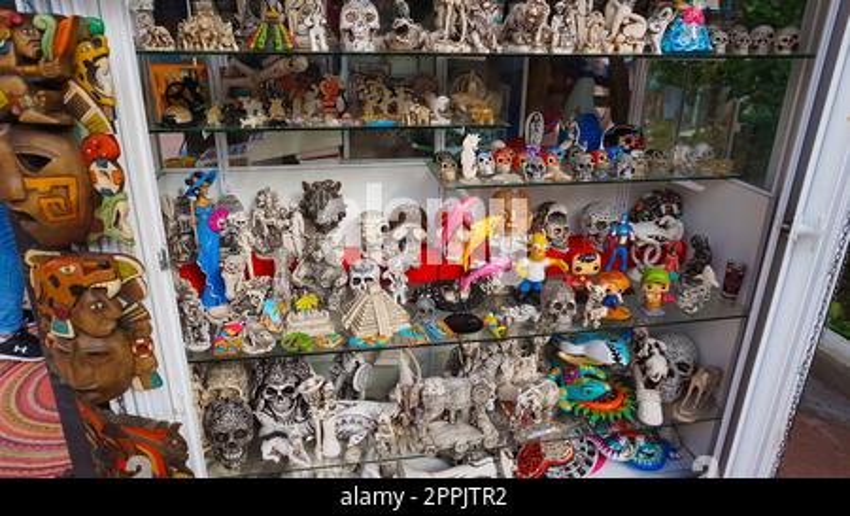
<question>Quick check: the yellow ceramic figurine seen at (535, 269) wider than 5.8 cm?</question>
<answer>yes</answer>
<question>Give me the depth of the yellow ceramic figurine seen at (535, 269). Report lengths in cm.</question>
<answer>142.9 cm</answer>
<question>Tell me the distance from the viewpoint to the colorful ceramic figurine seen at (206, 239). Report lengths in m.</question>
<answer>1.325 m</answer>
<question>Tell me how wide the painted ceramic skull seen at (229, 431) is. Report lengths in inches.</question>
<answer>3.0 in</answer>
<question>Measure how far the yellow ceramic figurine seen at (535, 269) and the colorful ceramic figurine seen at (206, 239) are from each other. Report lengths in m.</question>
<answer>0.588 m</answer>
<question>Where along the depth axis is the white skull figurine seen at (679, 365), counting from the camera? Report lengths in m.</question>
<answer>1.492 m</answer>
